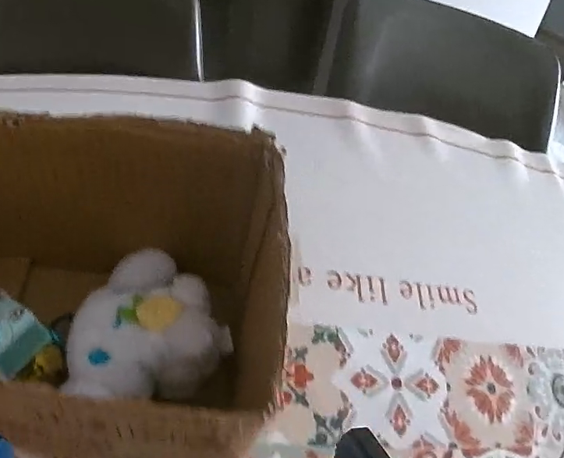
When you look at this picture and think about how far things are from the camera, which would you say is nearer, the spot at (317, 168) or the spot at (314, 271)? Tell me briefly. The spot at (314, 271) sits closer.
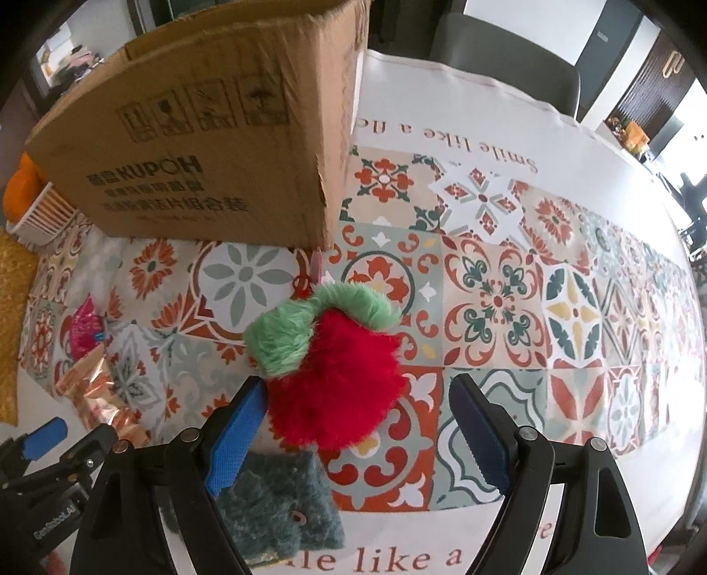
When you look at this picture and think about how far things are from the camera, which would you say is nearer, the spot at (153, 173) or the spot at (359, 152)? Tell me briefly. The spot at (153, 173) sits closer.
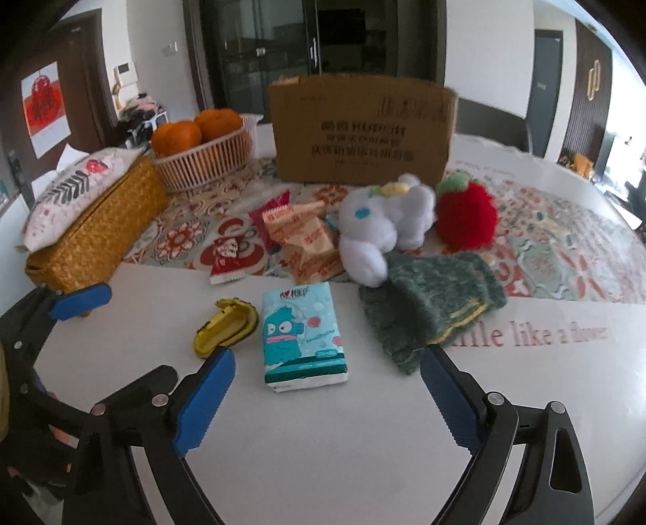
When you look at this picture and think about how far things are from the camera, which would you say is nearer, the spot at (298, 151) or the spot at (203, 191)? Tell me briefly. The spot at (298, 151) sits closer.
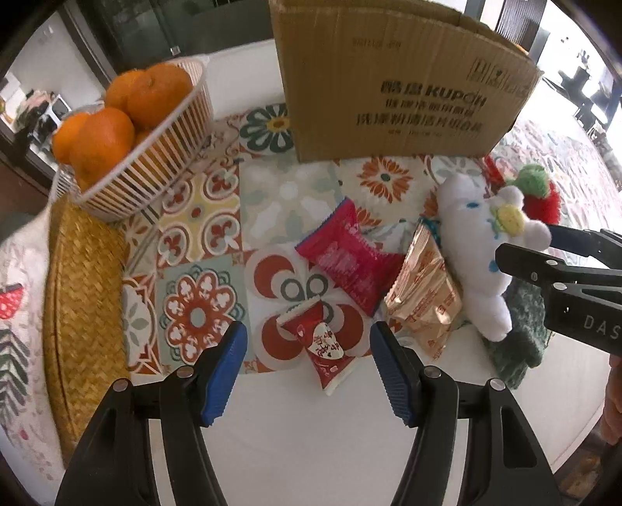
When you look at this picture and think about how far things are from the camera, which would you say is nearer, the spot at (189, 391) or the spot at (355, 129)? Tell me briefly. The spot at (189, 391) sits closer.
